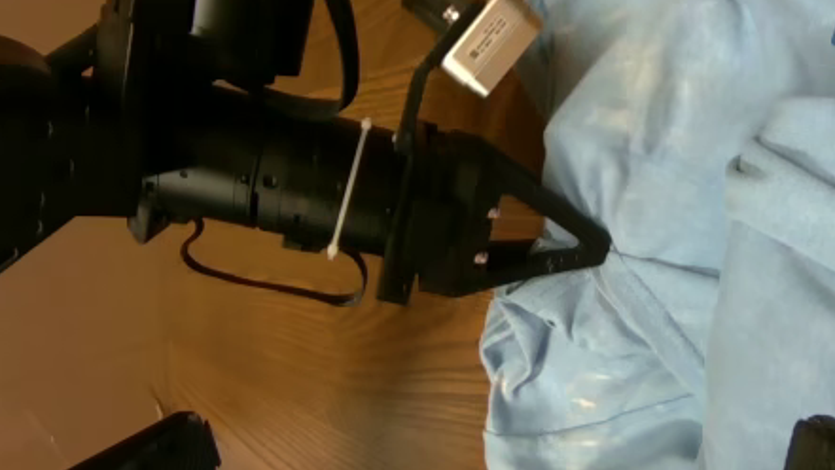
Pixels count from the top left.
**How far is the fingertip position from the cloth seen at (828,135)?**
Roughly 165 millimetres

